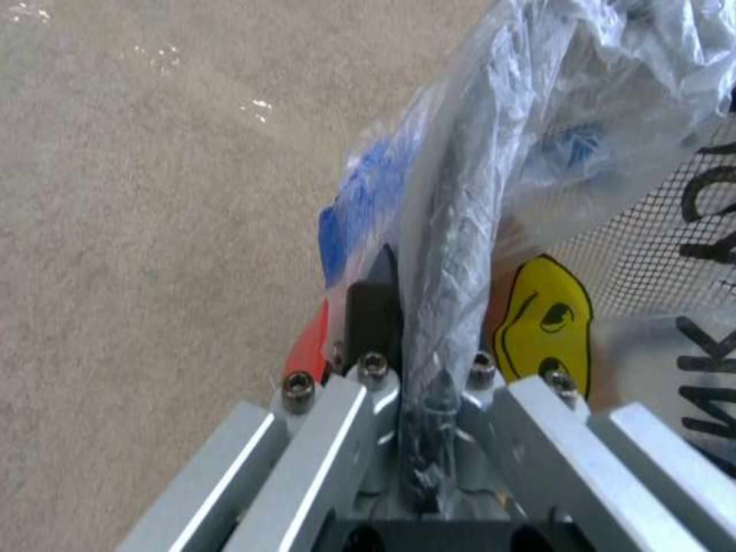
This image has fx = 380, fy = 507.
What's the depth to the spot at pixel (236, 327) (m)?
0.356 m.
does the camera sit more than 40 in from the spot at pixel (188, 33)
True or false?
false
